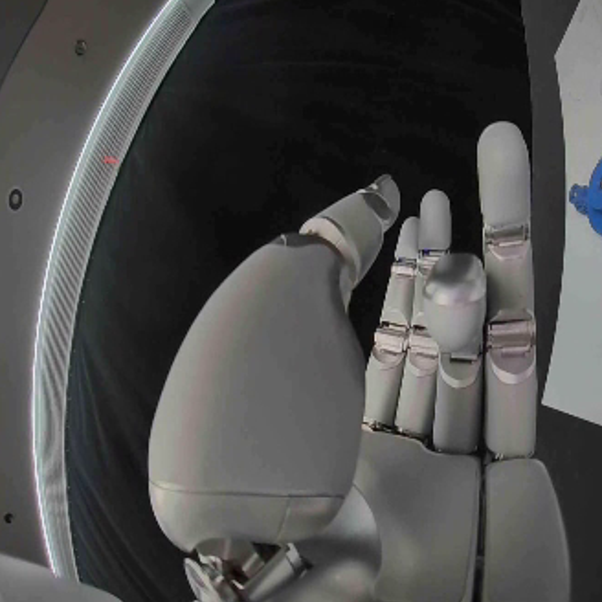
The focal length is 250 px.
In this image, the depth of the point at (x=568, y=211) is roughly 15.9 cm.
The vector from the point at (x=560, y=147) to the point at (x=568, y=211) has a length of 9.0 cm.
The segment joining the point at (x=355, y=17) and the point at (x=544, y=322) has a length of 89.7 cm.
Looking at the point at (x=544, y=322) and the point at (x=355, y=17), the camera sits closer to the point at (x=544, y=322).
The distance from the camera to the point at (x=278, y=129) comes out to 64.3 cm.
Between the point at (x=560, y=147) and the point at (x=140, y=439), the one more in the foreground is the point at (x=560, y=147).
